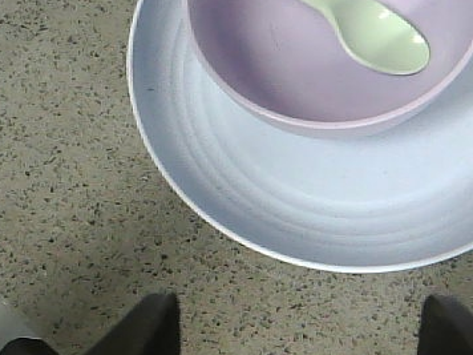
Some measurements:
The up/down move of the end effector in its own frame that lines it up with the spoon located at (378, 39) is two centimetres up.
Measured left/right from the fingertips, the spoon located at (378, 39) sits four centimetres to the right.
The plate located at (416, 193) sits thirty-one centimetres from the camera.
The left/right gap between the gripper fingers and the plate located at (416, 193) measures six centimetres to the right.
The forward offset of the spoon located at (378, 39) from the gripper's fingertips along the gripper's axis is twenty-two centimetres.
